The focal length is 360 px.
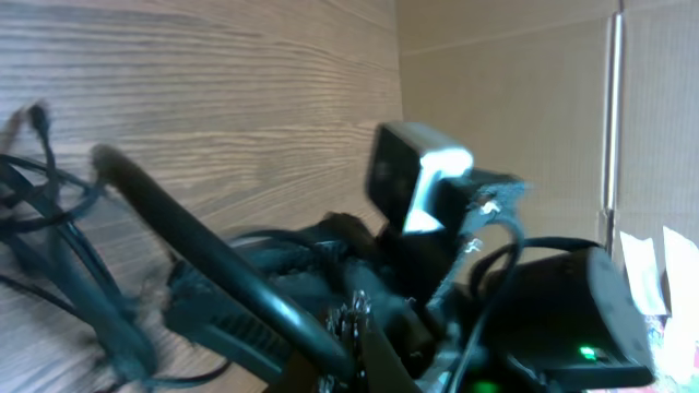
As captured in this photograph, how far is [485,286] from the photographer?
20.2cm

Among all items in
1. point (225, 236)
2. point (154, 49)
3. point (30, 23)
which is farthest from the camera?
point (225, 236)

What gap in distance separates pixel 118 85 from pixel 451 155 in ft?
0.99

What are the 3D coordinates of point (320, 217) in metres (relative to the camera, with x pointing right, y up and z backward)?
(-0.049, -0.033, -0.578)

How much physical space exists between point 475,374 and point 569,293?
0.252ft

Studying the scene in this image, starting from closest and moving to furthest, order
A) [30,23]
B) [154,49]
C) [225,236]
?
[30,23], [154,49], [225,236]

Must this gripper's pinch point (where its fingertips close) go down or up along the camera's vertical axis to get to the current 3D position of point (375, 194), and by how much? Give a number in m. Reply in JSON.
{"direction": "up", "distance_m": 0.035}

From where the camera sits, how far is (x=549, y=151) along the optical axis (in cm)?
76.2

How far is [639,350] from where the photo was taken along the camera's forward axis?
172 mm

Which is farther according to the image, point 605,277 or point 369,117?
point 369,117

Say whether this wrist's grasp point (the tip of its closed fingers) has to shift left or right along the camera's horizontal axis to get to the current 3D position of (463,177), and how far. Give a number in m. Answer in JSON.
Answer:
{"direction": "right", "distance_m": 0.048}

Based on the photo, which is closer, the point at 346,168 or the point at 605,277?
the point at 605,277

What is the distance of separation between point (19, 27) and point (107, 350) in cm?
25.7

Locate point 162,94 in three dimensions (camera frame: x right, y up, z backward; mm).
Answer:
(-182, 99, -340)

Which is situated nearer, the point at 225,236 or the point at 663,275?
the point at 225,236

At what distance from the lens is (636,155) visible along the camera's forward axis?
694 millimetres

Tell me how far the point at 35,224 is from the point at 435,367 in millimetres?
291

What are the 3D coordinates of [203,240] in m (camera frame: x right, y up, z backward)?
(-0.026, -0.008, -0.063)

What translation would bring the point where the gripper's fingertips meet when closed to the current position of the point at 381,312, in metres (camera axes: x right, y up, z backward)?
(0.014, -0.016, -0.058)

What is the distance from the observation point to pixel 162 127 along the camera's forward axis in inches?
13.40

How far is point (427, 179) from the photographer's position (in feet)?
0.48

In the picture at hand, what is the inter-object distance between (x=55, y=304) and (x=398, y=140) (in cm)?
28.9

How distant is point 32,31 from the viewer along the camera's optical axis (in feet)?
0.83

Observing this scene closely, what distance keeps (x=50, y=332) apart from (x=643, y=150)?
3.032 ft

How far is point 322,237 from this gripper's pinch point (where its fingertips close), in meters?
0.08

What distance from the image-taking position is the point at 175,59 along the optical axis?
0.35 meters

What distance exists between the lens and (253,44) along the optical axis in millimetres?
446
